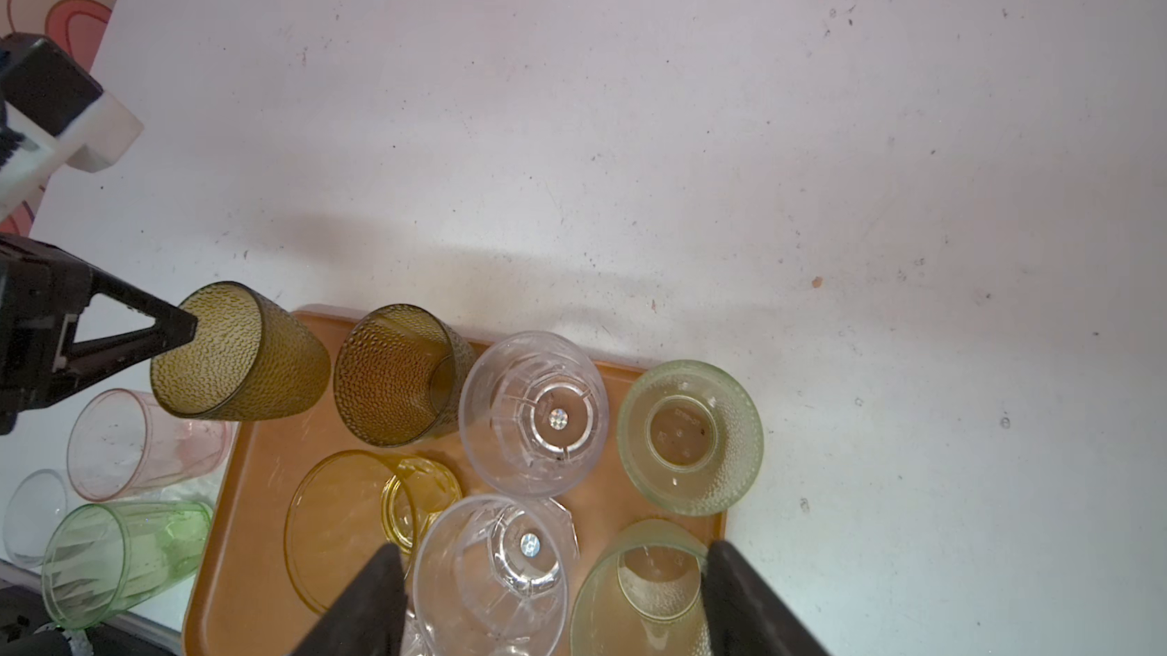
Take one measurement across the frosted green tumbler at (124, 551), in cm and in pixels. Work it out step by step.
Real size ≈ 7.0 cm
Opposite edges: (101, 504), (147, 598)
Size in the image = √((147 − 101)² + (598 − 504)²) = 105 px
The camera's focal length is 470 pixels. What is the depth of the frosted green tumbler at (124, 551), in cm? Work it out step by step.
Depth = focal length × real size / size in the image = 470 × 7.0 / 105 = 31.3 cm
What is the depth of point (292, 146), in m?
0.455
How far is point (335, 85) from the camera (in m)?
0.459
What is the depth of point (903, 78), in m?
0.334
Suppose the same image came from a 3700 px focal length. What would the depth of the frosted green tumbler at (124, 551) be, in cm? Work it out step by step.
Depth = focal length × real size / size in the image = 3700 × 7.0 / 105 = 246.7 cm
